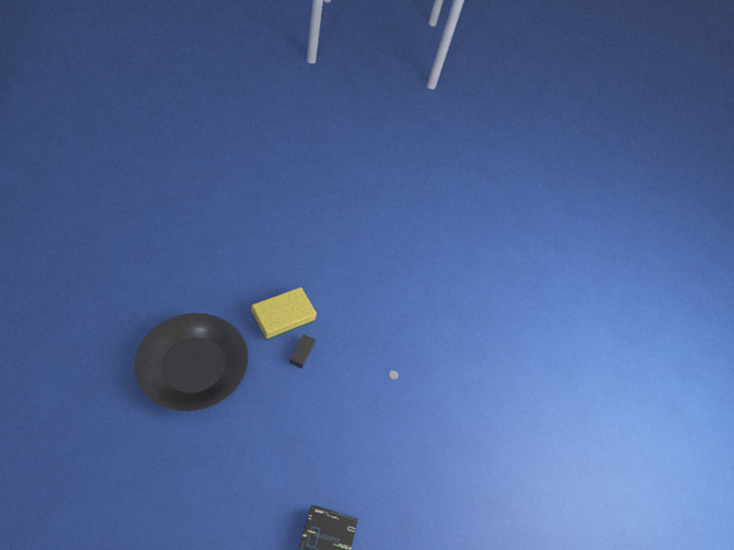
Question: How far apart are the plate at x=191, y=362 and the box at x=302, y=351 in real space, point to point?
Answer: Approximately 20.8 centimetres.

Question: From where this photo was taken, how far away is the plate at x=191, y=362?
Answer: Approximately 100.8 centimetres.

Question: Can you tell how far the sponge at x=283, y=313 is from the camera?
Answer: Approximately 107.5 centimetres.

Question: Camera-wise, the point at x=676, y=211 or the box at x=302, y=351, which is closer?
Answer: The box at x=302, y=351.

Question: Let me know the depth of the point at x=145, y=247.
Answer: Approximately 114.3 centimetres.

